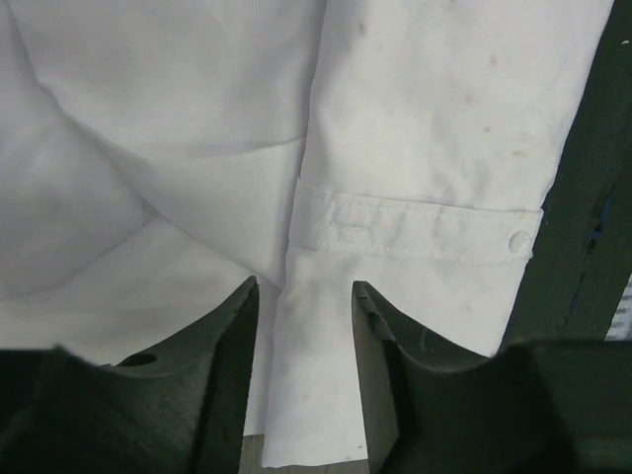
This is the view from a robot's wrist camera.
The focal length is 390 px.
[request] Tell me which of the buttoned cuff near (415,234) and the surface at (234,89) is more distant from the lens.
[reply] The buttoned cuff near (415,234).
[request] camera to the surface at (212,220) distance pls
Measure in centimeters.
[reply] 16.7 centimeters.
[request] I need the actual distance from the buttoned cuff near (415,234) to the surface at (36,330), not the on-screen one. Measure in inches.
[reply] 6.6 inches.
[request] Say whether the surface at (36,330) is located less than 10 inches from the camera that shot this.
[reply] Yep.
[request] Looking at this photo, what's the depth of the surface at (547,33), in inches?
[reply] 5.9 inches.
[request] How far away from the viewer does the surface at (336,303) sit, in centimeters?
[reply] 18.4 centimeters.
